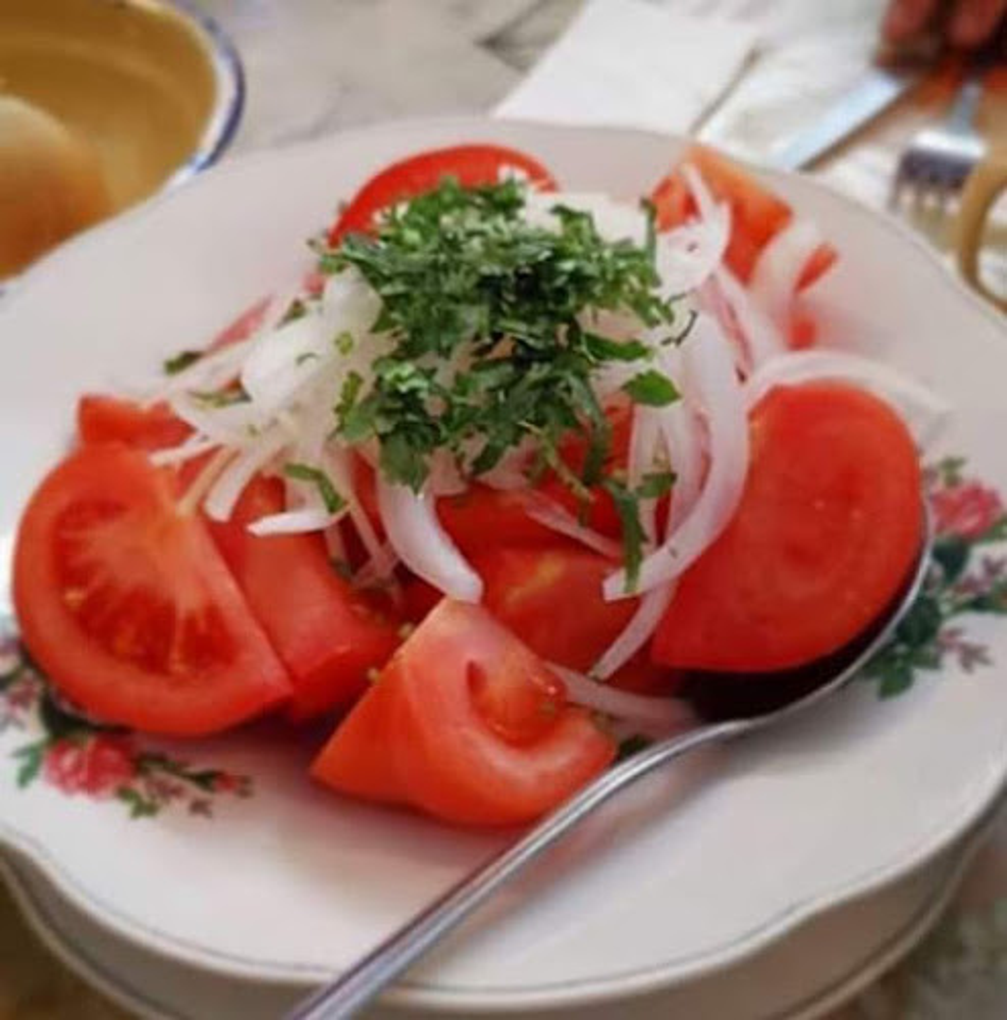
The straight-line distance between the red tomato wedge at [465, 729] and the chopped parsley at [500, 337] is 8.5 centimetres.
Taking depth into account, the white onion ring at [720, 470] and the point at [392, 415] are 6.5 centimetres apart.
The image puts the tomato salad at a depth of 54.6 centimetres.
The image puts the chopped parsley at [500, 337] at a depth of 54.8 centimetres.
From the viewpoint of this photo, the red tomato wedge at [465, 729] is 50.8 centimetres away.
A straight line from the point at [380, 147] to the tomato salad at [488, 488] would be 15.3 centimetres long.
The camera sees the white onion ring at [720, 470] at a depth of 54.2 centimetres.
